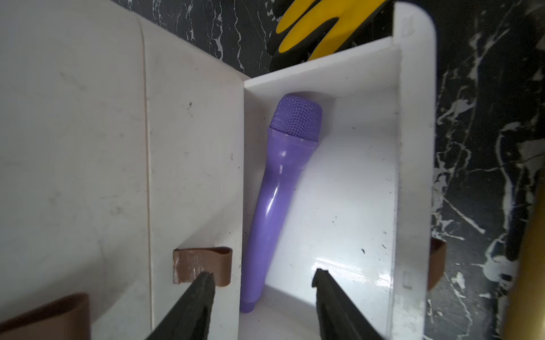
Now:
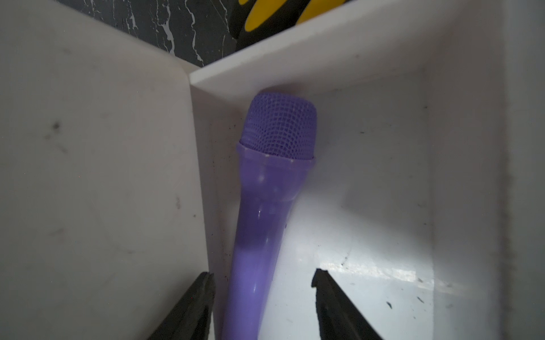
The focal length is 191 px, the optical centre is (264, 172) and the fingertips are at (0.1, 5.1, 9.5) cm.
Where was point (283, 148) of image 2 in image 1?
[297, 132]
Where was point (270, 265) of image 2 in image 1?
[280, 219]
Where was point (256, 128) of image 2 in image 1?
[281, 118]
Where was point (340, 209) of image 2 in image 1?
[335, 181]
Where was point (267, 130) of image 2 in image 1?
[288, 120]
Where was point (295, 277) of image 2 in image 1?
[297, 231]
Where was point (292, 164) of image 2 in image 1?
[302, 142]
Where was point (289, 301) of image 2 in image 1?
[292, 249]
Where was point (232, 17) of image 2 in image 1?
[270, 41]
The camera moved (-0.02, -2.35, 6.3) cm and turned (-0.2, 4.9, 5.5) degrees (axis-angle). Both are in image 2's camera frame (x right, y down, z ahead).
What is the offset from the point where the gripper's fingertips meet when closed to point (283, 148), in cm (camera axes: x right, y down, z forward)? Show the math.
Match in image 1: (297, 132)
Lens distortion: small, but non-square pixels can throw off triangulation
Depth by eye ~ 10.3 cm
Right of the camera = (x - centre x) * depth / focal length = (283 - 264) * 10.3 / 191 = 1.0 cm
Down from the camera = (y - centre y) * depth / focal length = (148 - 172) * 10.3 / 191 = -1.3 cm
Offset = (right, down, depth) - fingertips = (1.0, -1.3, 10.3) - (0.1, 5.1, 9.5) = (0.9, -6.4, 0.8) cm
Between the fingers? no
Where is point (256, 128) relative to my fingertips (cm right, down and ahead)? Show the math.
Match in image 1: (281, 118)
Lens distortion: small, but non-square pixels can throw off triangulation
Depth by eye ~ 10.7 cm
Right of the camera ~ -0.5 cm
Down from the camera ~ -2.3 cm
Offset = (right, down, depth) - fingertips = (-0.5, -2.3, 10.7) - (0.1, 5.1, 9.5) = (-0.6, -7.4, 1.2) cm
Between the fingers? no
